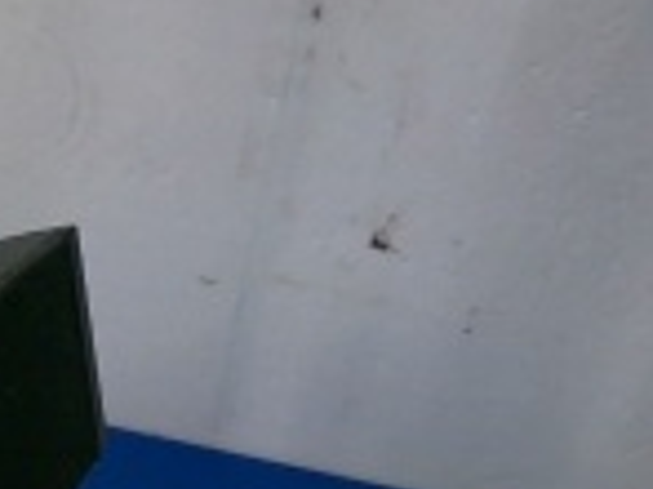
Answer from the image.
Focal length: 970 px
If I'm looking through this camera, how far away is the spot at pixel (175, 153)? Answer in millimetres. About 316 millimetres.
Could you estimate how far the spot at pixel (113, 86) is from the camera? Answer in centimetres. About 31.1 centimetres.
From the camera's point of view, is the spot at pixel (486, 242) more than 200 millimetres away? Yes.
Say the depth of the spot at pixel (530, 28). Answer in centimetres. About 29.8 centimetres.
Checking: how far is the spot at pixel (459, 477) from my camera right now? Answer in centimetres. About 34.3 centimetres.
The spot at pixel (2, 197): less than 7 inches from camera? No.
